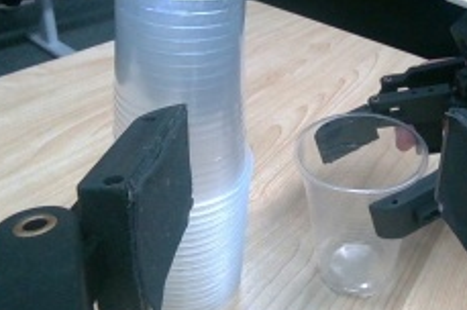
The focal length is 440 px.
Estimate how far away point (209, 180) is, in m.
0.20
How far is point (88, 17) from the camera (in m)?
2.08
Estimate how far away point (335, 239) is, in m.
0.24
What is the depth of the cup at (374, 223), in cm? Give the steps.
True span ≈ 10.7 cm
Endpoints: (353, 112), (387, 286)
Apparent span = √((387 - 353)² + (286 - 112)²) = 177 px
Distance from the camera = focal length × true span / apparent span = 440 × 10.7 / 177 = 26.6 cm
